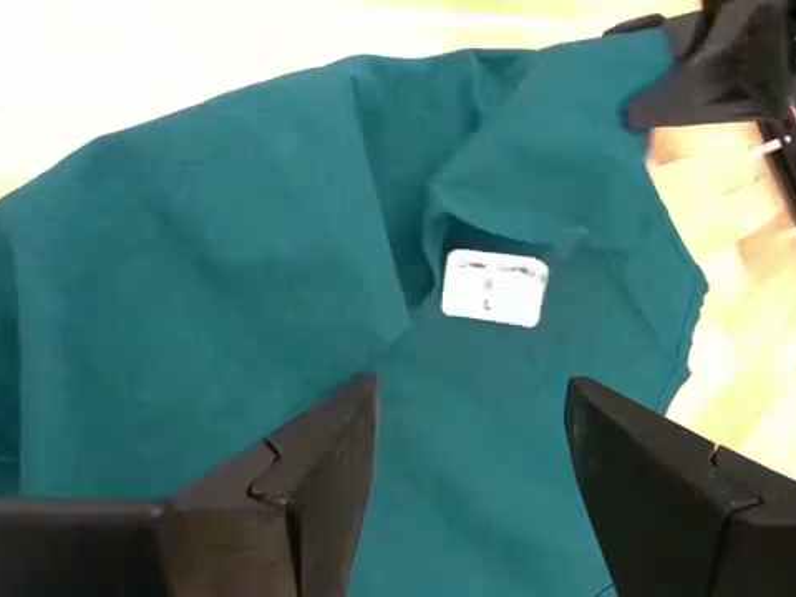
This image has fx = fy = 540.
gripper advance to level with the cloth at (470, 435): 12.9 centimetres
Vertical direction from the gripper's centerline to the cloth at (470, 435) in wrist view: down
